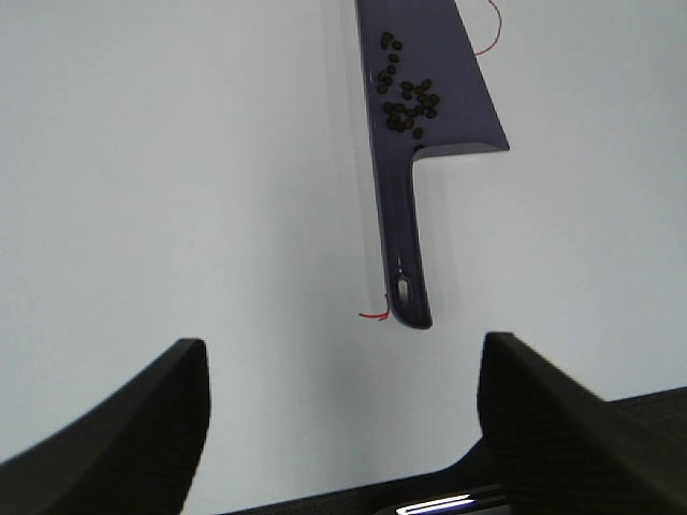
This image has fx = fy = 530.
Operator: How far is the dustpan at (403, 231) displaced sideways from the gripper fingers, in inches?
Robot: From here, 2.1in right.
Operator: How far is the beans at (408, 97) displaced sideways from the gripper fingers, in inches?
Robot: From here, 2.4in right.
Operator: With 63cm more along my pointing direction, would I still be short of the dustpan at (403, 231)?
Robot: nope
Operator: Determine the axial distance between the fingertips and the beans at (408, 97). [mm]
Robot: Around 353mm to go.
